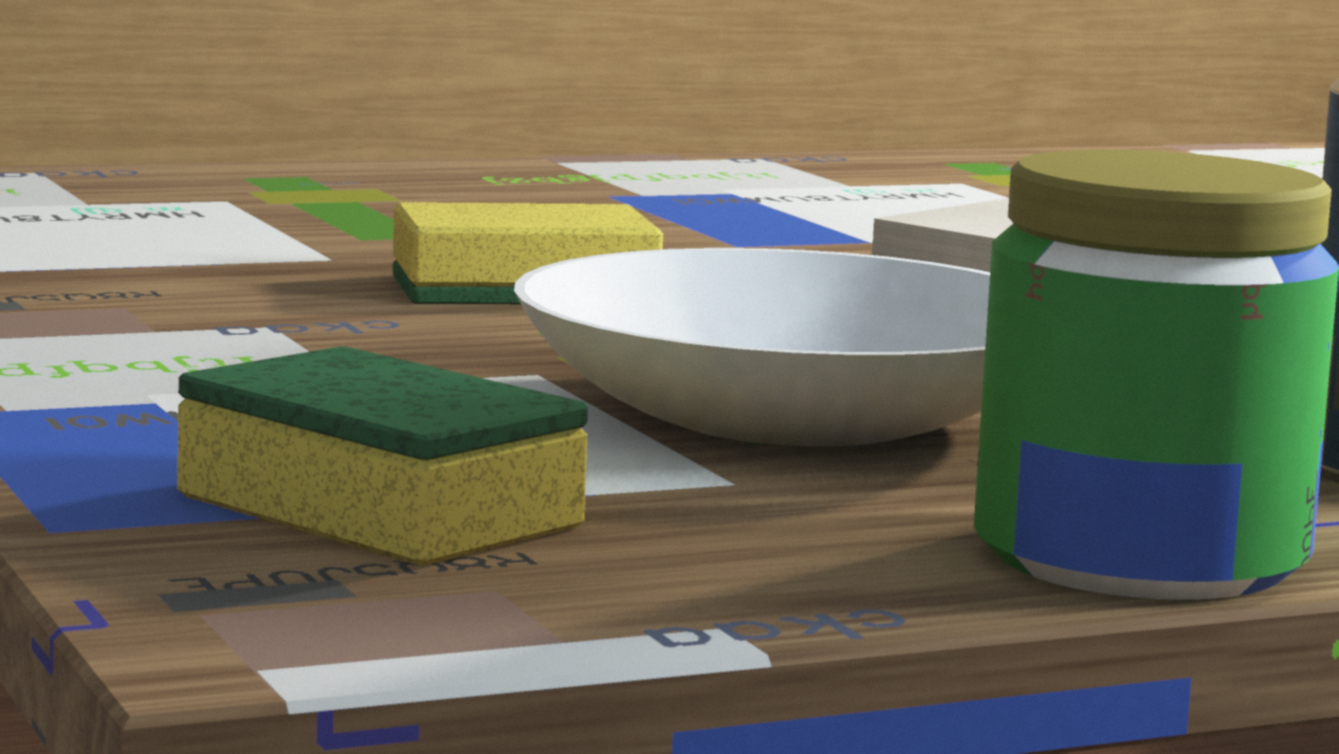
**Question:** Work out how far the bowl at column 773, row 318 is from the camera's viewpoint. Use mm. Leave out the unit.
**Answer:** 917

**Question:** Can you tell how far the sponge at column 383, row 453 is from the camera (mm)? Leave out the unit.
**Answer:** 688

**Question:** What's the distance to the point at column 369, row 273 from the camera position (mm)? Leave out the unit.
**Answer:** 1060

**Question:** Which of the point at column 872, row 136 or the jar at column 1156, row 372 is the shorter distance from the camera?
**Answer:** jar at column 1156, row 372

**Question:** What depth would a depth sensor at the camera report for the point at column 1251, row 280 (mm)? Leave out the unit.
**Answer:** 666

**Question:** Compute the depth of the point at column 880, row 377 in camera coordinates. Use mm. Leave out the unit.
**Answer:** 778

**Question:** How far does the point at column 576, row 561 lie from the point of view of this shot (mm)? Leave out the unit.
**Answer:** 696

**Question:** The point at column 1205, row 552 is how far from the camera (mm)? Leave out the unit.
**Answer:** 677

